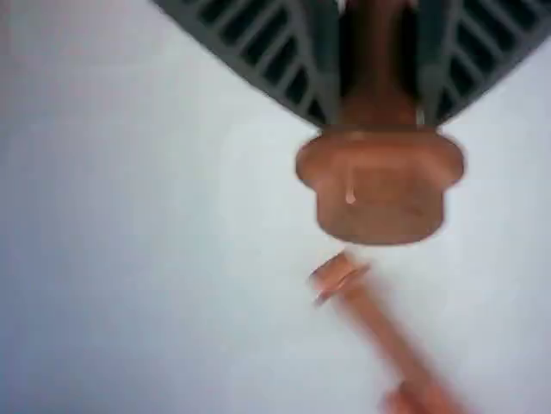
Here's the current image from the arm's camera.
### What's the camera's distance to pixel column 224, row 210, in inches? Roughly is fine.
That's 10in.

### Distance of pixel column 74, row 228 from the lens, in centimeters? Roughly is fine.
Estimated at 26cm.

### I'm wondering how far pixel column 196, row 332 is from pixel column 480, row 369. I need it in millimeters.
I'd say 194mm.

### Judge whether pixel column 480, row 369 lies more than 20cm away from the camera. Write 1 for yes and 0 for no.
1

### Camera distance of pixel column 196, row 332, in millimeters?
About 267mm.

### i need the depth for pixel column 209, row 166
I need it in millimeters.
Approximately 259mm.

